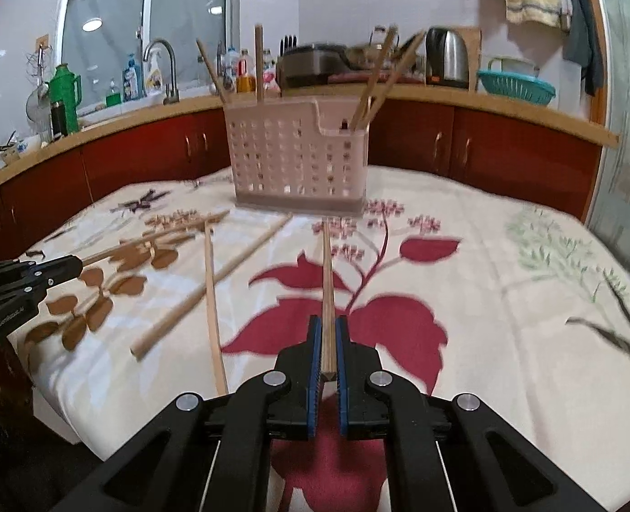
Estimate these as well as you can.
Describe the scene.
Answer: A black gripper is at a table covered with a floral cloth in a kitchen, with wooden sticks lying on it and a pink perforated basket holding more sticks. Behind the table, a curved counter with dark red cabinets holds cookware, bottles and a teal basket. Part of another black gripper is visible at the left edge.
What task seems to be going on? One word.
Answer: Tidying
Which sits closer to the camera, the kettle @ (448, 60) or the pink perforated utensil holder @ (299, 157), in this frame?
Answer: The pink perforated utensil holder
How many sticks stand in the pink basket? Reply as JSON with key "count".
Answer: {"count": 4}
